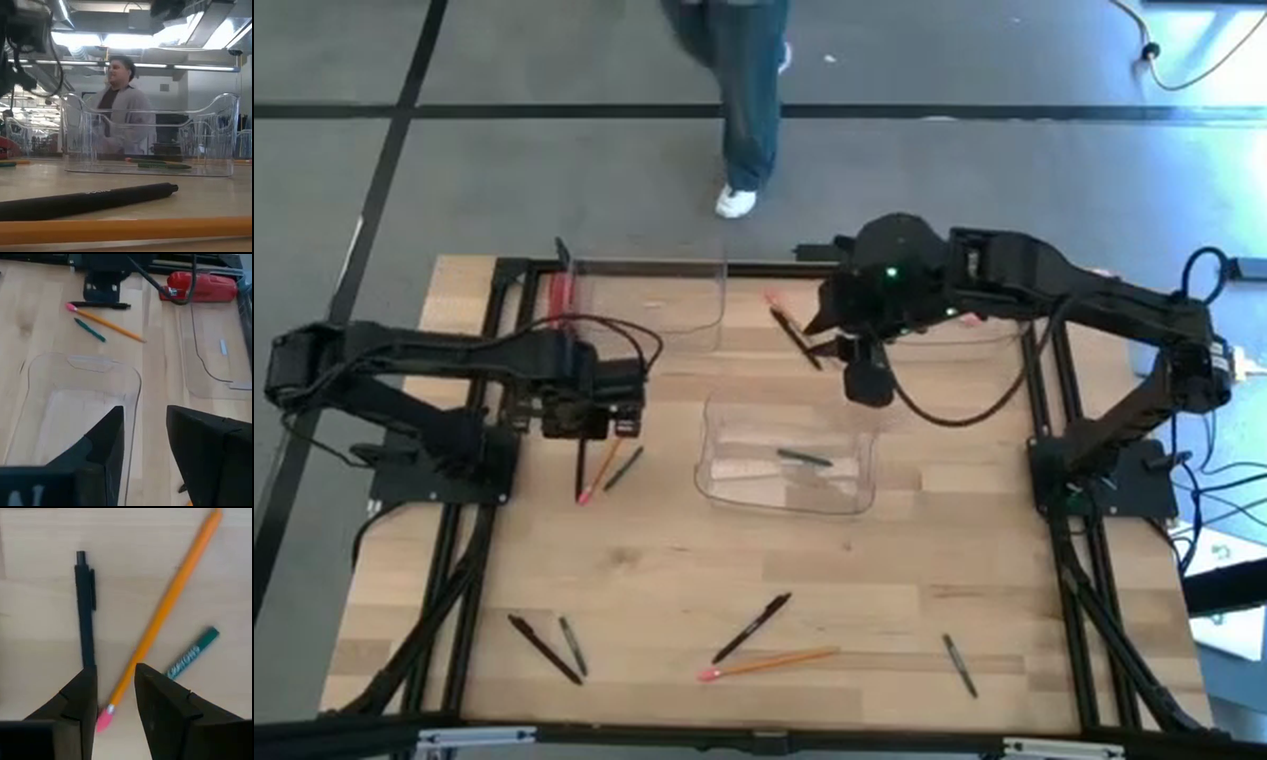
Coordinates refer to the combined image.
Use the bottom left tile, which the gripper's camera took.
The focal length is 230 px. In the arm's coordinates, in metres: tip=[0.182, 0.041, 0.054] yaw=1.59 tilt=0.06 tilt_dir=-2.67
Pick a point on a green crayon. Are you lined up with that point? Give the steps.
Green crayon: pixel (191, 653)
Going straight down, the gripper lands at: (109, 635)
Gap right in the image ≈ 0.064 m
Gap up in the image ≈ -0.014 m
Image right, in the arm's axes = (cos(yaw), sin(yaw)) = (cos(1.59), sin(1.59)) = (-0.019, 1.000)
Image up, in the arm's axes = (-sin(yaw), cos(yaw)) = (-1.000, -0.019)
Move = gap right · image right + gap up · image up = 0.064 · (-0.019, 1.000) + (-0.014) · (-1.000, -0.019) = (0.013, 0.064) m
Target = tip + move = (0.182, 0.041) + (0.013, 0.064) = (0.195, 0.105) m
Distance to move = √(0.013² + 0.064²) = 0.065 m
Lined up (within 0.02 m)? 0.065 ≥ 0.02, so no
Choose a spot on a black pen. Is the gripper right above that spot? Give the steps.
Black pen: pixel (85, 613)
Going straight down, the gripper lands at: (109, 635)
Gap right in the image ≈ -0.018 m
Gap up in the image ≈ 0.017 m
Image right, in the arm's axes = (cos(yaw), sin(yaw)) = (cos(1.59), sin(1.59)) = (-0.019, 1.000)
Image up, in the arm's axes = (-sin(yaw), cos(yaw)) = (-1.000, -0.019)
Move = gap right · image right + gap up · image up = -0.018 · (-0.019, 1.000) + 0.017 · (-1.000, -0.019) = (-0.017, -0.018) m
Target = tip + move = (0.182, 0.041) + (-0.017, -0.018) = (0.165, 0.023) m
Distance to move = √((-0.017)² + (-0.018)²) = 0.025 m
Lined up (within 0.02 m)? 0.025 ≥ 0.02, so no
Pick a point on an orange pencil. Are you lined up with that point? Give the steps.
Orange pencil: pixel (168, 599)
Going straight down, the gripper lands at: (109, 635)
Gap right in the image ≈ 0.043 m
Gap up in the image ≈ 0.028 m
Image right, in the arm's axes = (cos(yaw), sin(yaw)) = (cos(1.59), sin(1.59)) = (-0.019, 1.000)
Image up, in the arm's axes = (-sin(yaw), cos(yaw)) = (-1.000, -0.019)
Move = gap right · image right + gap up · image up = 0.043 · (-0.019, 1.000) + 0.028 · (-1.000, -0.019) = (-0.029, 0.042) m
Target = tip + move = (0.182, 0.041) + (-0.029, 0.042) = (0.153, 0.083) m
Distance to move = √((-0.029)² + 0.042²) = 0.051 m
Lined up (within 0.02 m)? 0.051 ≥ 0.02, so no
